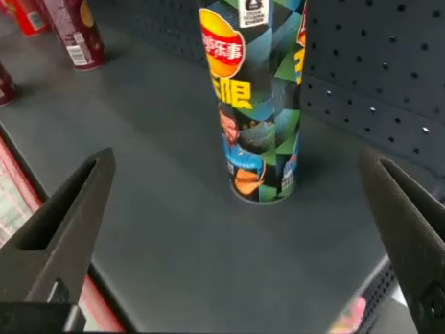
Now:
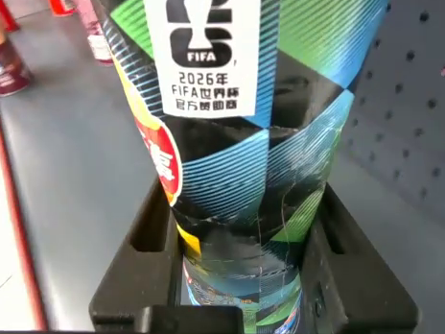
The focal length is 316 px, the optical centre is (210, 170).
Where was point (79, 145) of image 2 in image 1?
[76, 134]
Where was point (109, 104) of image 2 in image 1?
[95, 100]
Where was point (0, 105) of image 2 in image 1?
out of view
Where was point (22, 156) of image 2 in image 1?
[29, 151]
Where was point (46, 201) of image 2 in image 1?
[59, 178]
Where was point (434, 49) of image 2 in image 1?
[329, 13]
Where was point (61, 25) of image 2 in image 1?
[33, 43]
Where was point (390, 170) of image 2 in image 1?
[323, 110]
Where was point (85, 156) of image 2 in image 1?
[84, 142]
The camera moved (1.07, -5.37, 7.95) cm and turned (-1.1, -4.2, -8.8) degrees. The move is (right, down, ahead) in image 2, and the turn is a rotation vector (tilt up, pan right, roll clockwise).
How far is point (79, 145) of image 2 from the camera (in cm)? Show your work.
Same point in image 1: (76, 134)
Lens distortion: small
With the camera's turn undone = (76, 134) rotated by (1.1, 4.2, 8.8) degrees = (109, 111)
Parallax in y = 111 − 145 = -34 px
Pixels from centre = 111 − 170 = -59 px
Depth = (focal length × move down − pixels from centre × move ahead) ÷ parallax = (316 × (-5.37) − (-59) × 7.95) ÷ (-34) = (-1696.92 − (-469.05)) ÷ (-34) = -1227.87 ÷ (-34) = 36.1 cm
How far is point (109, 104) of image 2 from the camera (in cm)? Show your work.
Same point in image 1: (95, 100)
Lens distortion: small
With the camera's turn undone = (95, 100) rotated by (1.1, 4.2, 8.8) degrees = (132, 80)
Parallax in y = 80 − 104 = -24 px
Pixels from centre = 80 − 170 = -90 px
Depth = (focal length × move down − pixels from centre × move ahead) ÷ parallax = (316 × (-5.37) − (-90) × 7.95) ÷ (-24) = (-1696.92 − (-715.5)) ÷ (-24) = -981.42 ÷ (-24) = 40.9 cm
